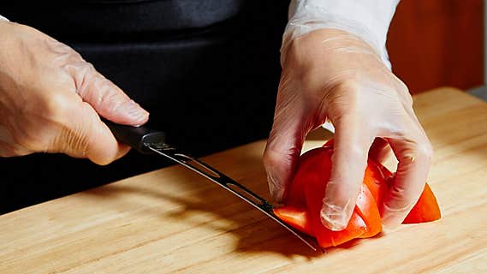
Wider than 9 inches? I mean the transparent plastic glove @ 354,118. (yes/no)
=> No
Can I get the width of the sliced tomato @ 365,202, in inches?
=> 2.4 inches
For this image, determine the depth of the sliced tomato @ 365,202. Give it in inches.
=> 32.9 inches
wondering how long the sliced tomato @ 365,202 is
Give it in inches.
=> 3.6 inches
